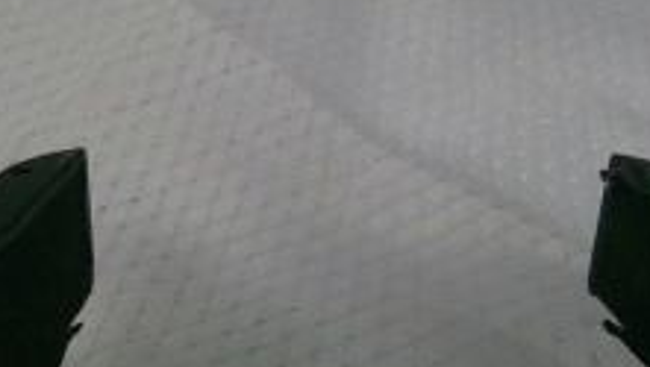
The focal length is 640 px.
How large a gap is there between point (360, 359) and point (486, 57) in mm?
93

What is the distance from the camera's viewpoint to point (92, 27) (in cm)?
18.0

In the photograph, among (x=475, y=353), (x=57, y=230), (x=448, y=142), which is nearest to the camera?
(x=57, y=230)

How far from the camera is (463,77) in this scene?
0.175 meters

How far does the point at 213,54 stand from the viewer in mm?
174

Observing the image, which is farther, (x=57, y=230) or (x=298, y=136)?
(x=298, y=136)

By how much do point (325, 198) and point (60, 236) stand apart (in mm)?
78

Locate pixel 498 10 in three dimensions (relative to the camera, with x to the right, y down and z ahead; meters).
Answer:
(0.051, -0.051, 0.190)

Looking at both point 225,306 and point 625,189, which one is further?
point 225,306

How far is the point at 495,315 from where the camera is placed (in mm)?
136

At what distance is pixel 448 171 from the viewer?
6.15 inches

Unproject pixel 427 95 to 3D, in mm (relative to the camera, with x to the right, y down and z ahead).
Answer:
(27, -24, 171)

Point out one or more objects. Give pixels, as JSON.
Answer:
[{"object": "mesh", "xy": [348, 165]}]

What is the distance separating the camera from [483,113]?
16.7cm

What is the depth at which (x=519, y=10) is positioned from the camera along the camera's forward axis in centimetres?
19.0

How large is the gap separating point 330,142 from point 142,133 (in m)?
0.049

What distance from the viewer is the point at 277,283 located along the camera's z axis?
140mm

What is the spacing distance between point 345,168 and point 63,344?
0.279 ft
